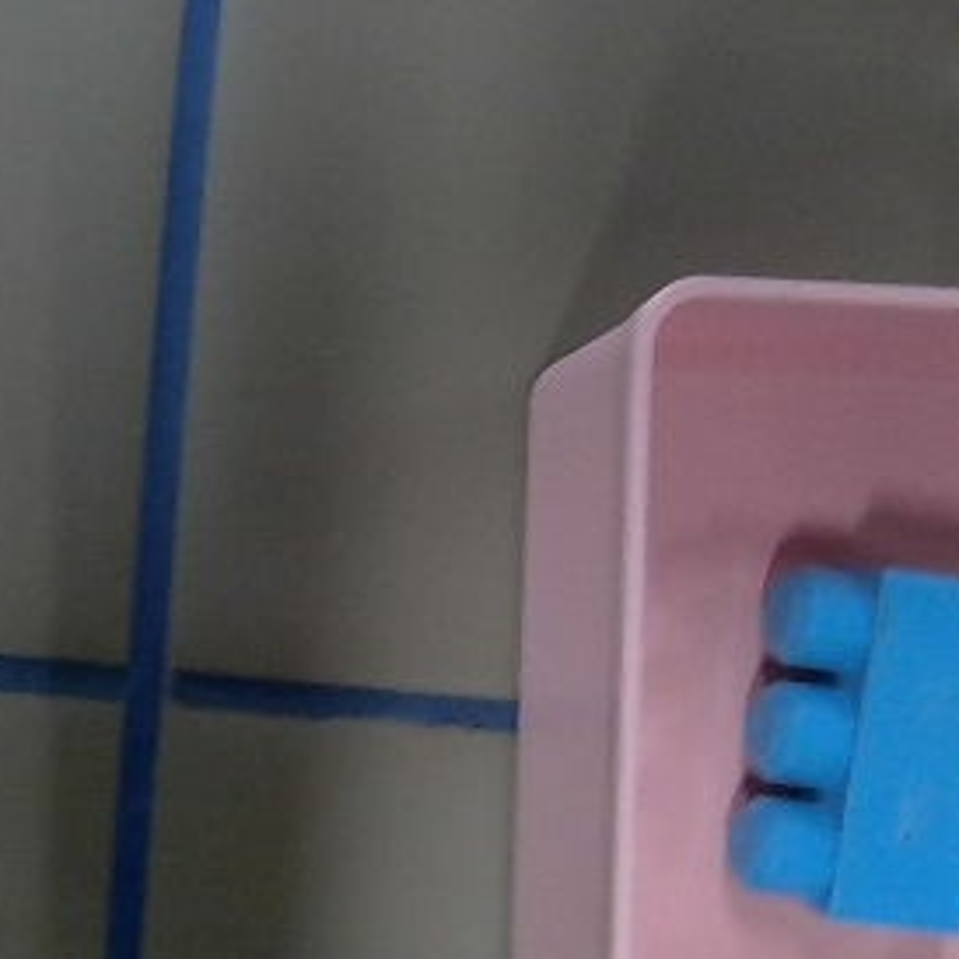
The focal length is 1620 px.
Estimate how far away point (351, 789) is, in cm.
47.5
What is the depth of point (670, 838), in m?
0.468
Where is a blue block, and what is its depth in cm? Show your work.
Position in the image: (869, 743)
Opposite edges: (841, 919), (897, 573)
Apparent size = √((897 - 841)² + (919 - 573)²) = 351 px
Real size ≈ 9.6 cm
Depth = focal length × real size / apparent size = 1620 × 9.6 / 351 = 44.3 cm
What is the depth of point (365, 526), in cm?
46.7
